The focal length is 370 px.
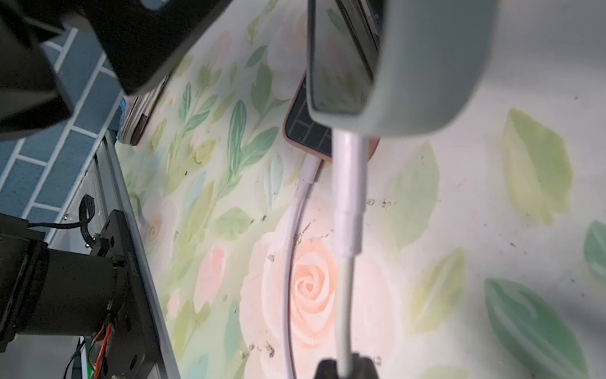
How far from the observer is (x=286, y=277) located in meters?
0.212

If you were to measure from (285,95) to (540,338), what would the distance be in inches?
8.03

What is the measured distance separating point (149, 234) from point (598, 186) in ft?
1.145

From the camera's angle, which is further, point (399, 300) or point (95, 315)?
point (95, 315)

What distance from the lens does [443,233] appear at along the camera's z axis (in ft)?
0.489

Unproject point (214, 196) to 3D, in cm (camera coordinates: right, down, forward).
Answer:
(-6.8, 0.4, 29.7)

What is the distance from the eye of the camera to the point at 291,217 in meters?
0.218

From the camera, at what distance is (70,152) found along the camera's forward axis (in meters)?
0.581

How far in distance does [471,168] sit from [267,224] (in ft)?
0.433

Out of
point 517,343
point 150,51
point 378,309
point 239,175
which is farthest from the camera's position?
point 239,175

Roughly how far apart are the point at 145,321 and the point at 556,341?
28.2 centimetres

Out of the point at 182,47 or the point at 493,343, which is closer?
the point at 182,47

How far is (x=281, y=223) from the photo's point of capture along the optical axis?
22.9 cm

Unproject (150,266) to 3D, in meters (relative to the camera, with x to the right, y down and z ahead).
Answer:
(-0.132, 0.062, 0.343)

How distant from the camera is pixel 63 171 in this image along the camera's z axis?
0.588 meters

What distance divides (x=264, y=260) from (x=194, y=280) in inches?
3.10

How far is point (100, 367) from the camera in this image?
1.063ft

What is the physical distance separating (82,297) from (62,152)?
33.6 cm

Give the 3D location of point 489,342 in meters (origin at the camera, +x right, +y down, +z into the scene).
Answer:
(0.066, 0.050, 0.127)

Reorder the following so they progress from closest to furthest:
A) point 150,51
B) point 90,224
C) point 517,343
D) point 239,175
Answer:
1. point 150,51
2. point 517,343
3. point 239,175
4. point 90,224

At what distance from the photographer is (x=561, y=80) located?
0.423ft

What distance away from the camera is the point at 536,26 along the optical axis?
0.141 m
